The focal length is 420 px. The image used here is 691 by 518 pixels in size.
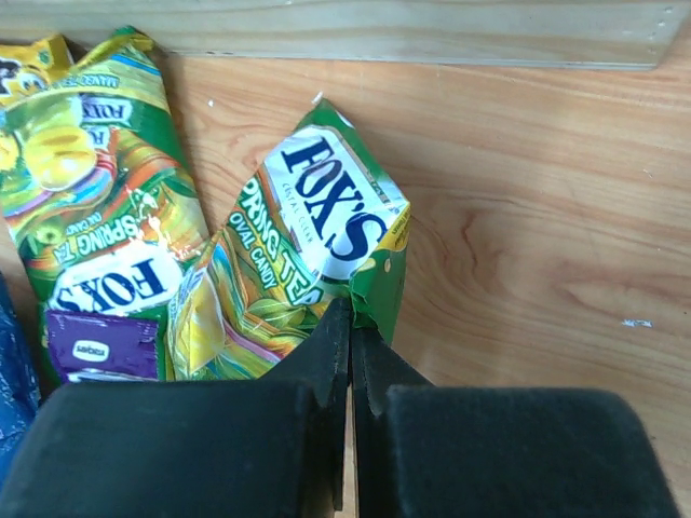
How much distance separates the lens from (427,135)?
0.596 ft

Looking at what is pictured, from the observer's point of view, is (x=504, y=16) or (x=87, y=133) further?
(x=87, y=133)

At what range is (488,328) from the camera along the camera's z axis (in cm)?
17.1

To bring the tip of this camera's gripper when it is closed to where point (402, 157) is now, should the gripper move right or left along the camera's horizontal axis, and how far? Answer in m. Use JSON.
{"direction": "right", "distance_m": 0.023}

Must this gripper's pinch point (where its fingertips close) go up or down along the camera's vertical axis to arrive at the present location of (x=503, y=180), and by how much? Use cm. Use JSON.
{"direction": "up", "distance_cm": 5.2}

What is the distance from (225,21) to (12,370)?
0.220 meters

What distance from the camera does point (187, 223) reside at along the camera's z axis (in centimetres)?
20.9

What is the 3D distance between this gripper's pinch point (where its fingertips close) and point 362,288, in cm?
3.3

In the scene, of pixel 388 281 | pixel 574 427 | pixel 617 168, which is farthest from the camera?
pixel 617 168

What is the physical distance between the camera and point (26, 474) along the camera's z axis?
3.0 cm

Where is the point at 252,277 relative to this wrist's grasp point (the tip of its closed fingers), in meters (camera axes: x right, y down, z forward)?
(-0.038, -0.013, 0.016)

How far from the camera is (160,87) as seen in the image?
219 mm

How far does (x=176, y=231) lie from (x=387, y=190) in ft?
0.387

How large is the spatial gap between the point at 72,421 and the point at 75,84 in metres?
0.242

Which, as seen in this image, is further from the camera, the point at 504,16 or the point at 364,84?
the point at 364,84

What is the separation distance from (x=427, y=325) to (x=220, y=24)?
0.161m

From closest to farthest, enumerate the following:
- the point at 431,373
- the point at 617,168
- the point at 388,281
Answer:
1. the point at 388,281
2. the point at 617,168
3. the point at 431,373

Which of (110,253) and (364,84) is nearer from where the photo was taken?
(364,84)

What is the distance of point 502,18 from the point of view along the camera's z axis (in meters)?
0.138

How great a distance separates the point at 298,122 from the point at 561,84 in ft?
0.381

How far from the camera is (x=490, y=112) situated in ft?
0.564

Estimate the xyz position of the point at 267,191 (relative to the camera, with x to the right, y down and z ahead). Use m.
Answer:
(-0.035, -0.029, 0.173)

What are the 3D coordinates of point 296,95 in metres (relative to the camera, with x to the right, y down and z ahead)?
(-0.027, -0.082, 0.206)

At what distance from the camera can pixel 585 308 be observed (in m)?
0.158

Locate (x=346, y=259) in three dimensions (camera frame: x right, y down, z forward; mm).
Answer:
(-2, -1, 143)

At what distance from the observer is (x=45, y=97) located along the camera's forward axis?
0.220 meters

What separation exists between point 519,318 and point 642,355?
43 millimetres
